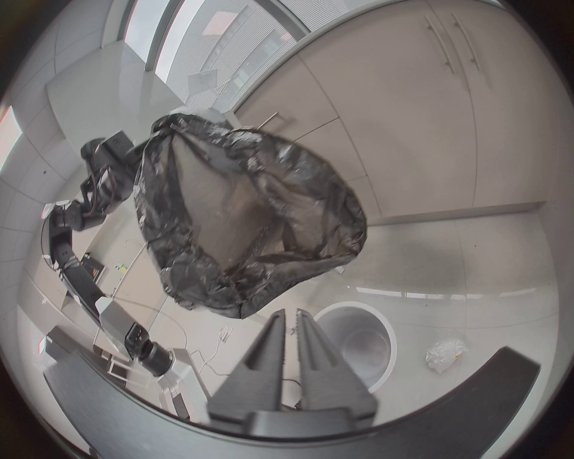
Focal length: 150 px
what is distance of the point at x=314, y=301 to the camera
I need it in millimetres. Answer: 678 mm
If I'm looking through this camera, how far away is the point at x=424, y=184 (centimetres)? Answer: 40.5 cm
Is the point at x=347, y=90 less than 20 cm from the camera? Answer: No
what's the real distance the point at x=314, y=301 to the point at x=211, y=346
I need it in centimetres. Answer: 81.1 cm
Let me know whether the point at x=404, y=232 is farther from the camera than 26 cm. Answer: Yes
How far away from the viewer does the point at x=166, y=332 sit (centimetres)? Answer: 135.0 cm
